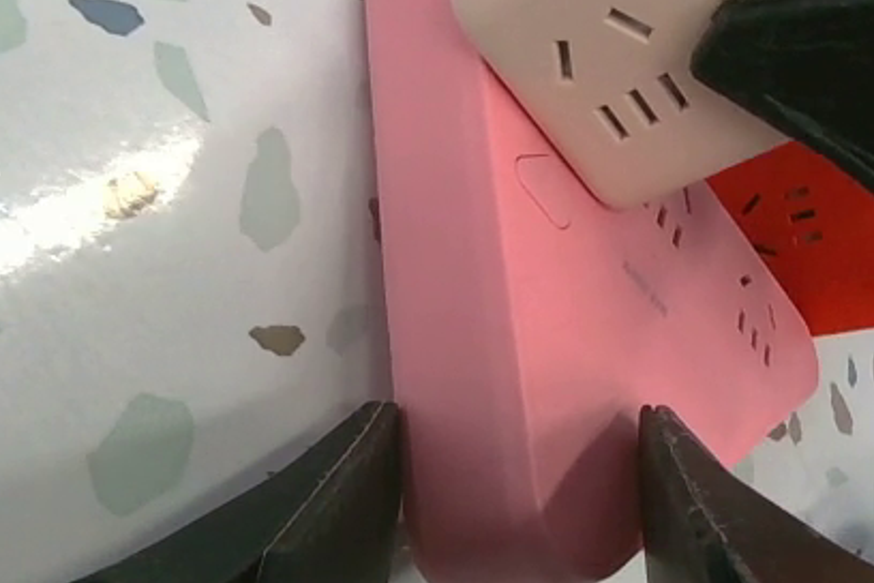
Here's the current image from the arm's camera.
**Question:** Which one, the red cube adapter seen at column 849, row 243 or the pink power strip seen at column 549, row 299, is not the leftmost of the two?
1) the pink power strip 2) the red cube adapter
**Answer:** 2

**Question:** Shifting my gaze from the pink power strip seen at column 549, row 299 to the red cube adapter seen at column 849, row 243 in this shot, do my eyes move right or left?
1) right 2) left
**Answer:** 1

